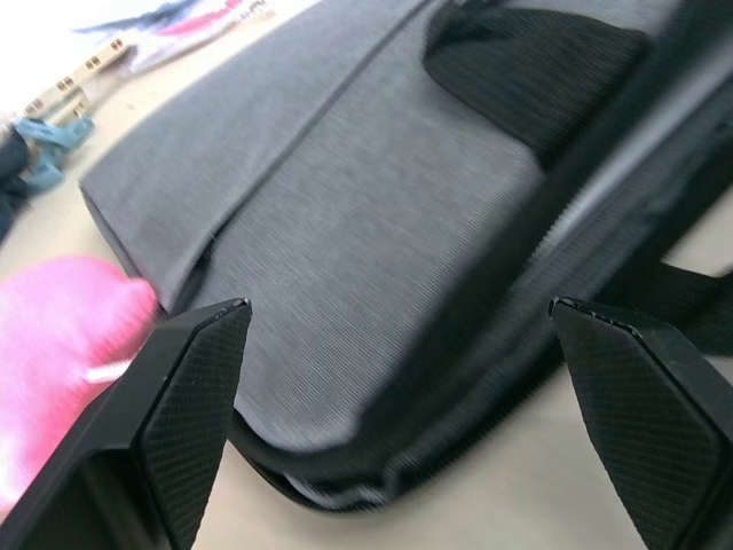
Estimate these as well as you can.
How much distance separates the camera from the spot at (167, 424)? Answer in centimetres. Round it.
I'd estimate 6 centimetres.

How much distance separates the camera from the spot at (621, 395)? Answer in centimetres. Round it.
I'd estimate 8 centimetres.

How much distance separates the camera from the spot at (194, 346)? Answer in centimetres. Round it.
I'd estimate 7 centimetres.

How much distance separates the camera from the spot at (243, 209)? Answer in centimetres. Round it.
I'd estimate 17 centimetres.

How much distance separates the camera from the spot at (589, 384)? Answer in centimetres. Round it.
I'd estimate 9 centimetres.

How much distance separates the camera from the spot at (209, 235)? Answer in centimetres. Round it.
I'd estimate 17 centimetres.

